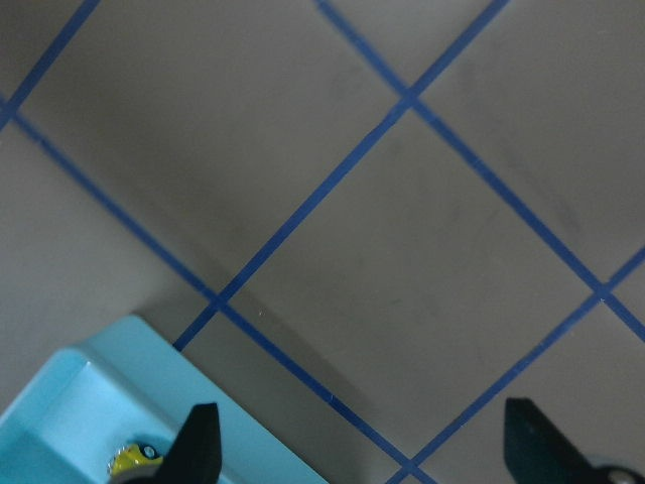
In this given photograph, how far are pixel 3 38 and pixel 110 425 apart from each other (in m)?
0.354

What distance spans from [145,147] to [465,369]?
1.123 feet

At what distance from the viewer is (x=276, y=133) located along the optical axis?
0.392 meters

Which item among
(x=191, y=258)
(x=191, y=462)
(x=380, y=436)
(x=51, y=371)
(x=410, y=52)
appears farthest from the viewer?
(x=380, y=436)

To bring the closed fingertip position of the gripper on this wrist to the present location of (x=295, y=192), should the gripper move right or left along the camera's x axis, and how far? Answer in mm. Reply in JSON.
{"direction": "left", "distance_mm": 36}

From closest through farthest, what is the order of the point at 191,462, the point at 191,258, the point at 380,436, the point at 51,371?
the point at 191,462 < the point at 51,371 < the point at 191,258 < the point at 380,436

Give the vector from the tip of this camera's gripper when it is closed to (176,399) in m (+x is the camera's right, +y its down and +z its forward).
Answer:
(-0.128, 0.067, 0.209)

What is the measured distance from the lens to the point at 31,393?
350 mm

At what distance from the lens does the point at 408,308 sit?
417 mm

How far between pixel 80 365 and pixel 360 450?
0.888 ft

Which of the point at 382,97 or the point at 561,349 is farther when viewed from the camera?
the point at 561,349

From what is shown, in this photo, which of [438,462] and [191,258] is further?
[438,462]

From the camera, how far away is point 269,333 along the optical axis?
1.395 ft

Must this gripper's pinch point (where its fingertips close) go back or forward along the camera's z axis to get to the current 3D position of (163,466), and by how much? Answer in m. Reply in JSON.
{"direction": "back", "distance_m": 0.049}

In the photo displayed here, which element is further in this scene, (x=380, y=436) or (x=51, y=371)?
(x=380, y=436)

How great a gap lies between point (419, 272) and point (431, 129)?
0.401 feet

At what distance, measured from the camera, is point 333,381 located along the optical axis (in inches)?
17.01

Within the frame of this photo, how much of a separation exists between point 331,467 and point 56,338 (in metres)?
0.284

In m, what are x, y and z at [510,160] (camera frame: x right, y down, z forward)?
(0.155, -0.068, 0.390)

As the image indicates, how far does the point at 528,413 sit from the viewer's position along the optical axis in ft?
0.434

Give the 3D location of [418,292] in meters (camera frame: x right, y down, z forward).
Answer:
(0.083, 0.045, 0.414)

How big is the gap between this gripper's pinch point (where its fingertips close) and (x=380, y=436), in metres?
0.310

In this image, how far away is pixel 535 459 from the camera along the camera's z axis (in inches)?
4.86

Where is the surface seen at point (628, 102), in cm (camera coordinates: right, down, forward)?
(24.7, -11.4, 37.9)

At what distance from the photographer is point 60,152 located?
1.315 feet

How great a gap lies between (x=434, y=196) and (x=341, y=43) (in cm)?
14.6

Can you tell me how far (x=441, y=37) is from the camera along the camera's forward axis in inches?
14.72
